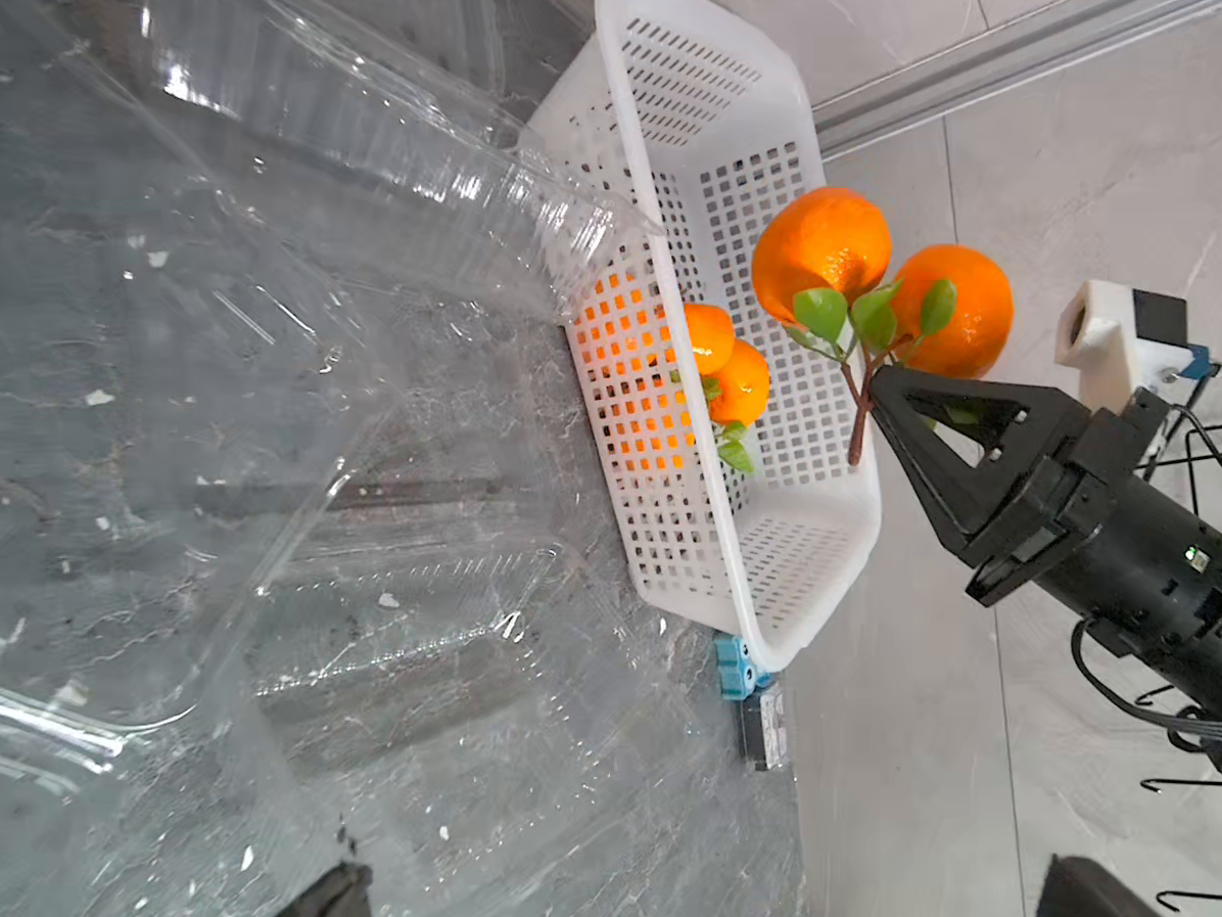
1. If one sentence says the orange near (829, 240) is not left of centre and another says the orange near (829, 240) is not right of centre, which sentence is wrong, the first or the second? Return JSON.
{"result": "the second"}
2. If I push the orange near (829, 240) from its left side, will it move away from the centre or toward the centre of the photo? Return JSON.
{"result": "away from the centre"}
